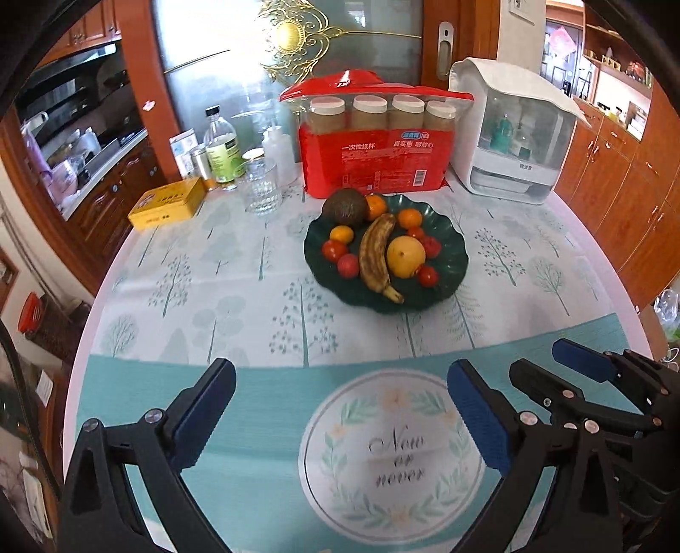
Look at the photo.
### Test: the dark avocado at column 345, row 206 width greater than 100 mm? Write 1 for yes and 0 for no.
0

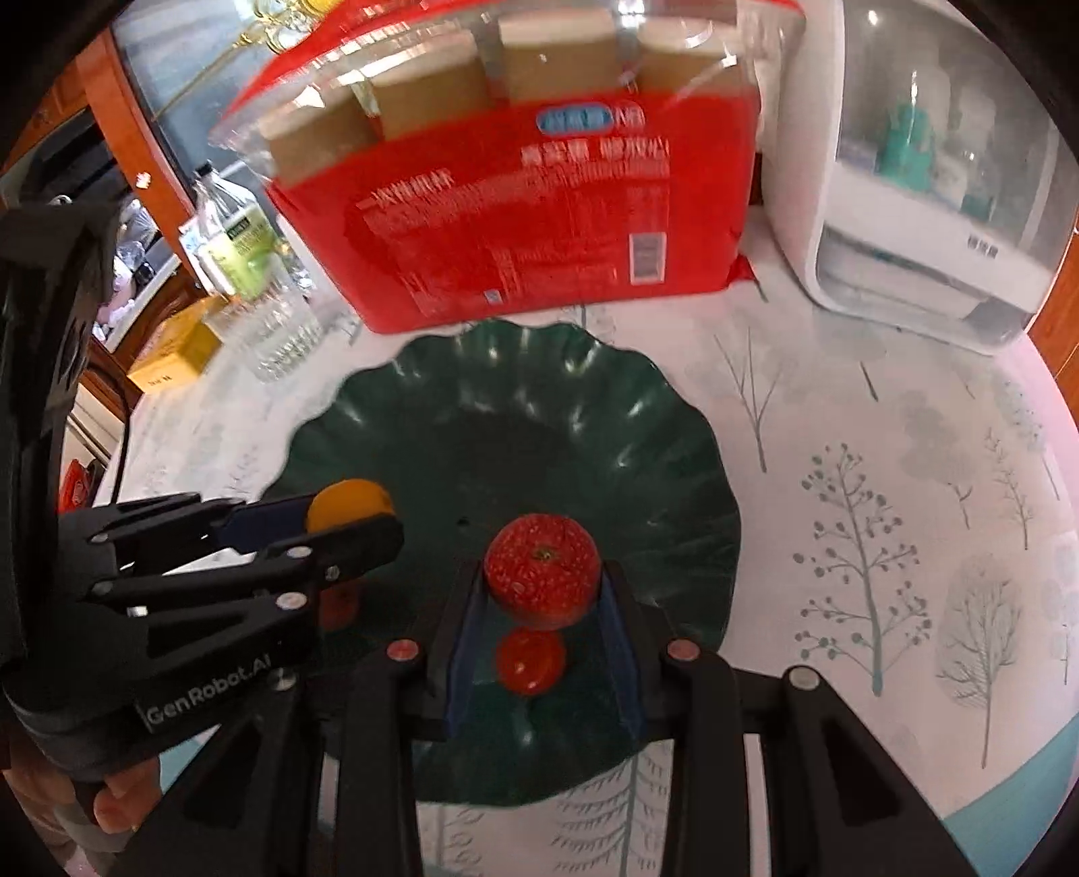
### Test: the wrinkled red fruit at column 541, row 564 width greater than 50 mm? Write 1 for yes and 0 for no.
0

